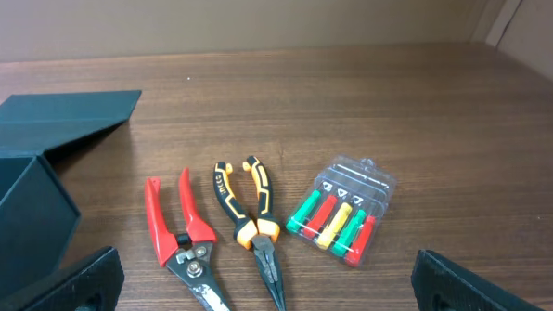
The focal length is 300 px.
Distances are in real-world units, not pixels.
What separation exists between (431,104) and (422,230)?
23.8 centimetres

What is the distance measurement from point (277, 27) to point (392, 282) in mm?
478

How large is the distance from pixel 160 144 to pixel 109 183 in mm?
77

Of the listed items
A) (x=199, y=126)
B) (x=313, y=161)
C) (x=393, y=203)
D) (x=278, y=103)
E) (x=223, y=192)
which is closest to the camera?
(x=223, y=192)

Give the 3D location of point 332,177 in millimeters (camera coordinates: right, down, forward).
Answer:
(57, 23, 311)

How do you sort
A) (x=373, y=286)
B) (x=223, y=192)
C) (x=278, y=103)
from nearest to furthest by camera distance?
(x=373, y=286) → (x=223, y=192) → (x=278, y=103)

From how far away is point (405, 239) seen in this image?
0.911ft

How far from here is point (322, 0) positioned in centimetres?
54.1

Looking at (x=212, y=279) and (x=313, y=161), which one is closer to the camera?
(x=212, y=279)

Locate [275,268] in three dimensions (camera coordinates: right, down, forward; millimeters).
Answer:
(-1, 89, 237)

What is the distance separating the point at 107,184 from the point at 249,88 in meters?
0.250

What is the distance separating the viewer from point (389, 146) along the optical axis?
37.7cm

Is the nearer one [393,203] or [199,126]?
[393,203]

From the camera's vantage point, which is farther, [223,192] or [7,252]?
[223,192]

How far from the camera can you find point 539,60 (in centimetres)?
53.3

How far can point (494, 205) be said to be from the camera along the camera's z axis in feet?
1.016

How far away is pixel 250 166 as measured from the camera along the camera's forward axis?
31.9cm

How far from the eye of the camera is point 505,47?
1.957 ft

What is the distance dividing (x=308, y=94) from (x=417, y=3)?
0.998 feet

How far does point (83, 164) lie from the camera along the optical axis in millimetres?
341

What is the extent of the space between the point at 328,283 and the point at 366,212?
3.06 inches

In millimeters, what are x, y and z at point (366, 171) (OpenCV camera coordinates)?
(96, 17, 325)

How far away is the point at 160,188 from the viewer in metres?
0.316
